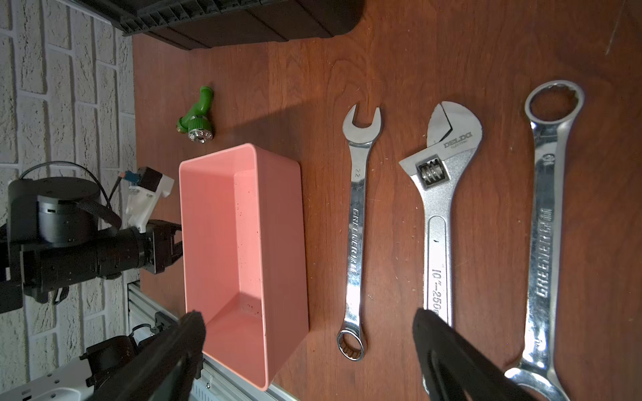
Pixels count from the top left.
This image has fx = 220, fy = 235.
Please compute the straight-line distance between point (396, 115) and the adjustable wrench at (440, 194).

8.2 cm

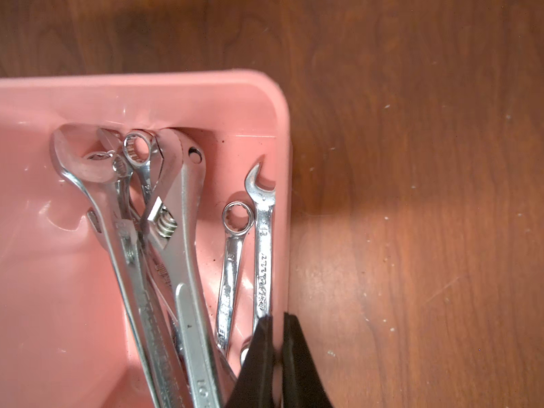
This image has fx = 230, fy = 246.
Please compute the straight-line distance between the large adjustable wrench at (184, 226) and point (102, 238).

7.2 cm

